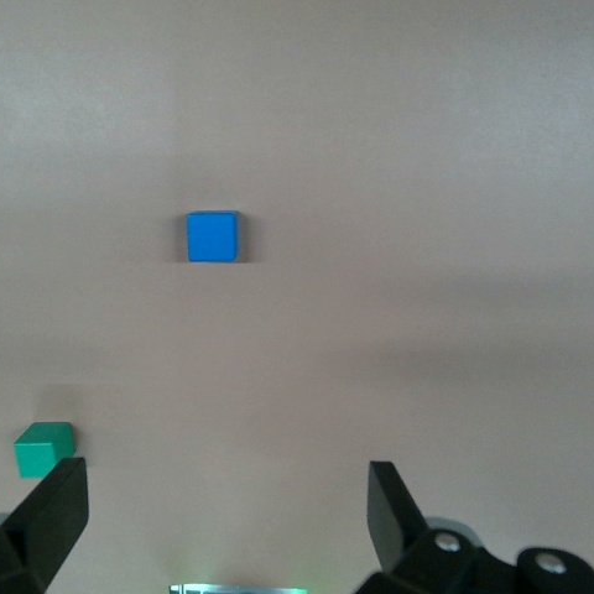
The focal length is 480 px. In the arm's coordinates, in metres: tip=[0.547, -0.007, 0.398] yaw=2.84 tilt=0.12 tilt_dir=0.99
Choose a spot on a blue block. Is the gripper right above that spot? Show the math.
Blue block: at (213, 229)
Spot straight below the gripper: (262, 271)
Offset right in the image ≈ -0.049 m
Offset up in the image ≈ 0.053 m
Image right, in the arm's axes = (cos(yaw), sin(yaw)) = (cos(2.84), sin(2.84)) = (-0.955, 0.297)
Image up, in the arm's axes = (-sin(yaw), cos(yaw)) = (-0.297, -0.955)
Move = offset right × image right + offset up × image up = -0.049 × (-0.955, 0.297) + 0.053 × (-0.297, -0.955) = (0.031, -0.065) m
Goal = tip + move = (0.547, -0.007) + (0.031, -0.065) = (0.578, -0.072) m
Length of the move = √(0.031² + (-0.065)²) = 0.072 m
Lined up (within 0.02 m)? 0.072 ≥ 0.02, so no
